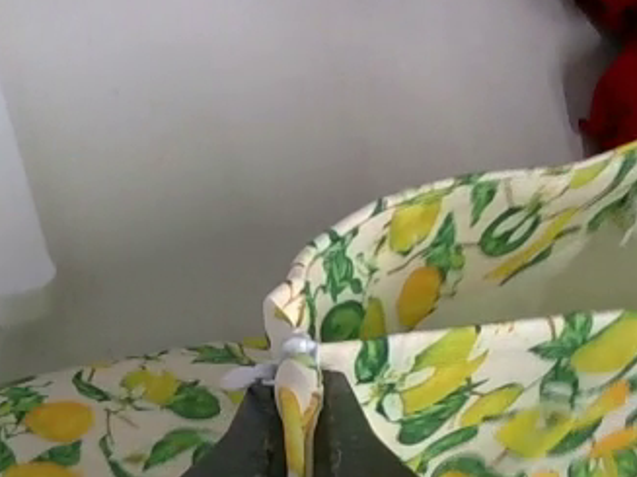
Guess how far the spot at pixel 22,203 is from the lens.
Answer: About 263 millimeters
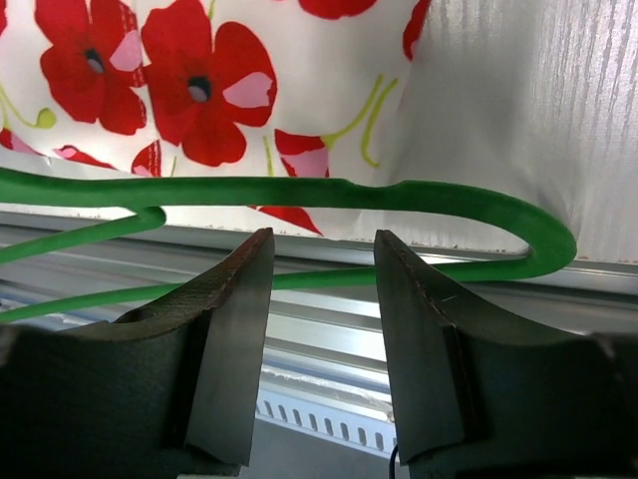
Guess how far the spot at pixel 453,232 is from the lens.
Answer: About 157 millimeters
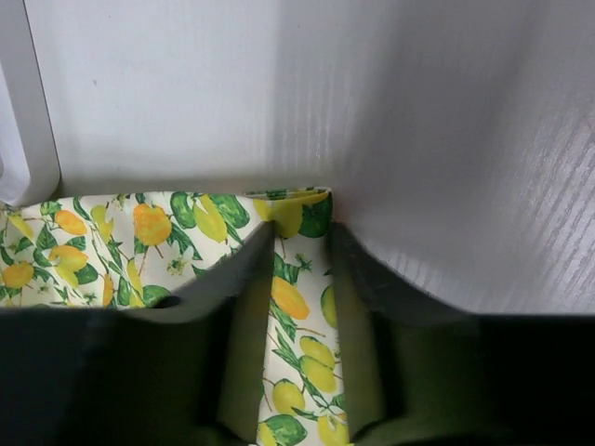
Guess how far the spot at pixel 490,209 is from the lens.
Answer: About 120 millimeters
